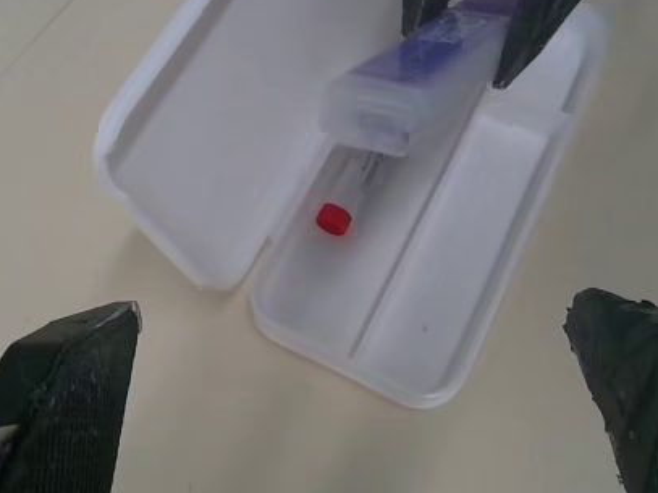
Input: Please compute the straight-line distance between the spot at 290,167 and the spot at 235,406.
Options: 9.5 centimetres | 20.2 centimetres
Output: 9.5 centimetres
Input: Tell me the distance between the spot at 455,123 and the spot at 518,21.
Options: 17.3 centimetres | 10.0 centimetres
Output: 10.0 centimetres
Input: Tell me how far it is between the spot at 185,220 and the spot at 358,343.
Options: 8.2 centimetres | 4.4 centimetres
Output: 8.2 centimetres
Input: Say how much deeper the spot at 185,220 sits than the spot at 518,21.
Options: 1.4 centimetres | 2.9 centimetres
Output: 2.9 centimetres
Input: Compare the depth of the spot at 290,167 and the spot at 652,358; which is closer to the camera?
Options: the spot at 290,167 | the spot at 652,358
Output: the spot at 652,358
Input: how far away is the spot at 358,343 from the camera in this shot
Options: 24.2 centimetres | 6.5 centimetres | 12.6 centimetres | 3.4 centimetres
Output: 24.2 centimetres
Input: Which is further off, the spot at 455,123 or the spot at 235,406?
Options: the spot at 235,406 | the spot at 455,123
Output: the spot at 455,123
